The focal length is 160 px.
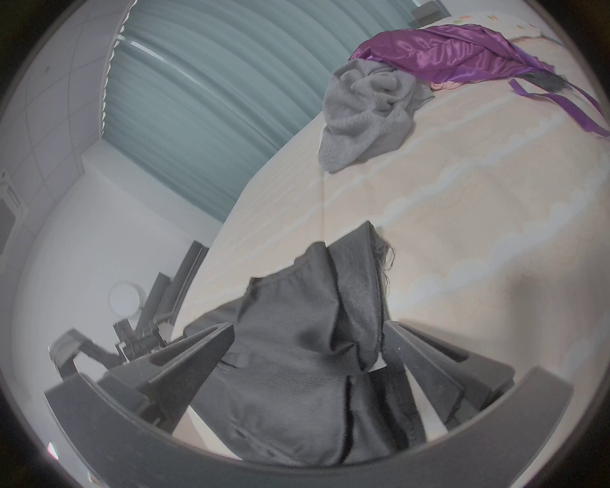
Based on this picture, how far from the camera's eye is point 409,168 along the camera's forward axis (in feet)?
0.472

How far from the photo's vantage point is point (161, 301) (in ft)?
5.154

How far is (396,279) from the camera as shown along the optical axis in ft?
0.353

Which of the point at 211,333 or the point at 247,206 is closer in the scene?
the point at 211,333

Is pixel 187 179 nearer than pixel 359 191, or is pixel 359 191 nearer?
pixel 359 191

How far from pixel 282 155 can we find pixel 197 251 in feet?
6.367

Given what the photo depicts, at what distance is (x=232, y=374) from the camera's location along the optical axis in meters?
0.170

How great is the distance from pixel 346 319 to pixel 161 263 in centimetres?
254.4

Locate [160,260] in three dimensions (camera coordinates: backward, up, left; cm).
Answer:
(-175.0, -22.2, 192.1)

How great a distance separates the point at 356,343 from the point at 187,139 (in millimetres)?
2181

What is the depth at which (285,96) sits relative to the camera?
105.3 cm

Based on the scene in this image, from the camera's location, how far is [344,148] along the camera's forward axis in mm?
222

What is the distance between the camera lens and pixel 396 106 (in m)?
0.161

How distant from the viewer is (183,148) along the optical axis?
1445 millimetres

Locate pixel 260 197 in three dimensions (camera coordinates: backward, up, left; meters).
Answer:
(-0.582, 0.170, 0.162)

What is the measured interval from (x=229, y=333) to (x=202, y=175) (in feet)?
7.377

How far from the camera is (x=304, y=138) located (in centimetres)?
65.5

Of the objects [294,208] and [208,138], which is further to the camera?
[208,138]

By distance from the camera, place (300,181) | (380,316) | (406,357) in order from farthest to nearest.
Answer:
(300,181), (380,316), (406,357)

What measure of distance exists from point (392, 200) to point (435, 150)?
3.02 inches

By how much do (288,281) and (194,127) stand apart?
198.1 cm

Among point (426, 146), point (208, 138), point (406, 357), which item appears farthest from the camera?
point (208, 138)

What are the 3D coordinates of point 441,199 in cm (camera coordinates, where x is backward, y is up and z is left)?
(-10.5, 3.6, -10.9)
